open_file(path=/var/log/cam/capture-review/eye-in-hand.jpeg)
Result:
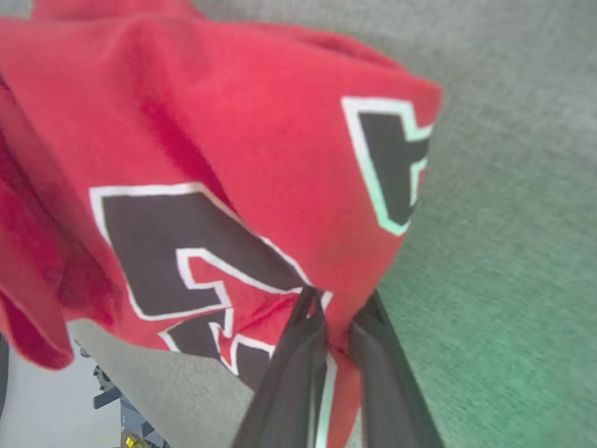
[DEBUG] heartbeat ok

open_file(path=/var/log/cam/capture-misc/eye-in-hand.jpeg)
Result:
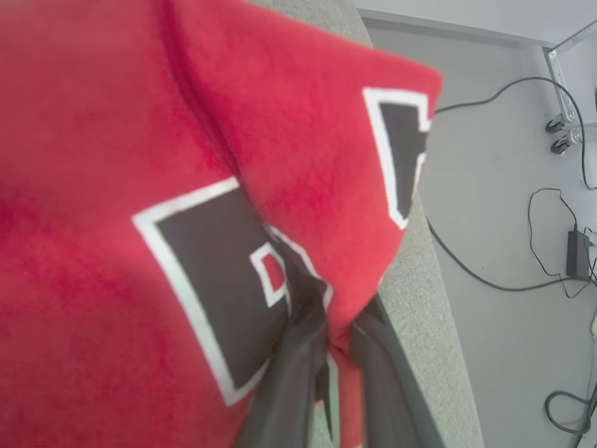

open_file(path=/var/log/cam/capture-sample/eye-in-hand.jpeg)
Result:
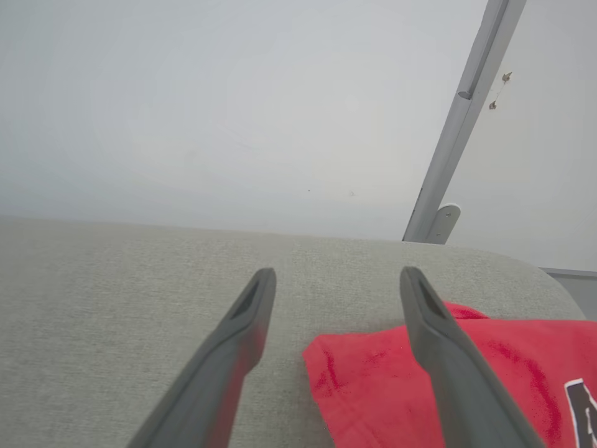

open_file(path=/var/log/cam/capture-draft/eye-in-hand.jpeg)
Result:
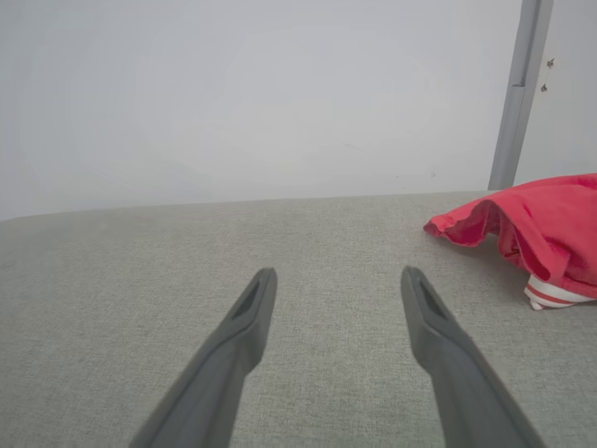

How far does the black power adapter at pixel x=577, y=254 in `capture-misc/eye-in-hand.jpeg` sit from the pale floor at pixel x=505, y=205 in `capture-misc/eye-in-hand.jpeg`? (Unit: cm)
26.4
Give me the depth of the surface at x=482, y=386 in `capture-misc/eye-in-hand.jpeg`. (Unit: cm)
57.6
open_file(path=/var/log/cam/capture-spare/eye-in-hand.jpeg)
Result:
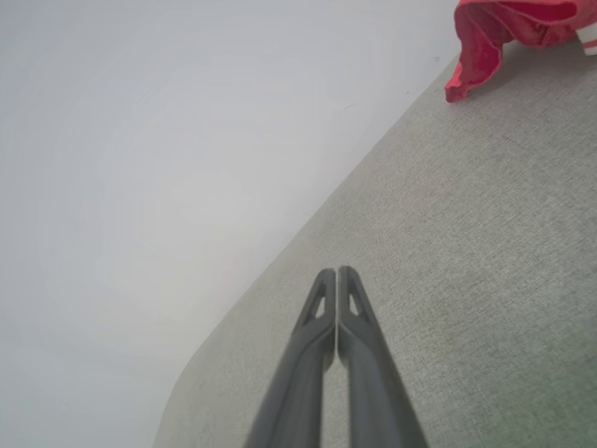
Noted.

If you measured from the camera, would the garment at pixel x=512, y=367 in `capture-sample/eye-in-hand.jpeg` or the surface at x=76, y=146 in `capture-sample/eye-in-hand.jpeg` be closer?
garment at pixel x=512, y=367 in `capture-sample/eye-in-hand.jpeg`
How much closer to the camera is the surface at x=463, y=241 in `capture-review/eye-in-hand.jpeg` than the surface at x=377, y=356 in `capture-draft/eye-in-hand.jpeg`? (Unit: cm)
10.9
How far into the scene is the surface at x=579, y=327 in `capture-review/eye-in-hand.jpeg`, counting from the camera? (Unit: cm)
8.2
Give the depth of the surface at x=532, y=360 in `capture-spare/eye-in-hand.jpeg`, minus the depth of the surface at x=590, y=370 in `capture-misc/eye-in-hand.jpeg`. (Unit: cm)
-54.4
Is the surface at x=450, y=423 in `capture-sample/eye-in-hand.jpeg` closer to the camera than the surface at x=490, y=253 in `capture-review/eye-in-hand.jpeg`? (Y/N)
Y.
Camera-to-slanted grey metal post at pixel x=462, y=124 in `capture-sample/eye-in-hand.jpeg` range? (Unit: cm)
43.6
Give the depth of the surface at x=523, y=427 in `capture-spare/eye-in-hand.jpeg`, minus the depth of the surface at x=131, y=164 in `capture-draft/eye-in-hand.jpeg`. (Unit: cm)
-54.0
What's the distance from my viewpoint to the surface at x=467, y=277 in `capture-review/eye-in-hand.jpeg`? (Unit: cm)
9.7
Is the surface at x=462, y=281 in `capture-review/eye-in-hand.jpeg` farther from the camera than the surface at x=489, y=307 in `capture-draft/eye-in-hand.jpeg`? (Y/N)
N.
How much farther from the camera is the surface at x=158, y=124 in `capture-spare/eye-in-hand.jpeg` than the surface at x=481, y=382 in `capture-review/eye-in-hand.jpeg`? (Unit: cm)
40.2
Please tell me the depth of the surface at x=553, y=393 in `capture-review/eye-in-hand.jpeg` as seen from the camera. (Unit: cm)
8.9
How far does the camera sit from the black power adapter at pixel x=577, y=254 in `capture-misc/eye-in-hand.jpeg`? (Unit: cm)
69.6
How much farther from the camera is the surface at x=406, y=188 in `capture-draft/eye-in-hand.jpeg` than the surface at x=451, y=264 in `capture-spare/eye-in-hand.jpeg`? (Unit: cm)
41.4
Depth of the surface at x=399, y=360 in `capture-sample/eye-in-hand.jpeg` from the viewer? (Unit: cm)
19.2
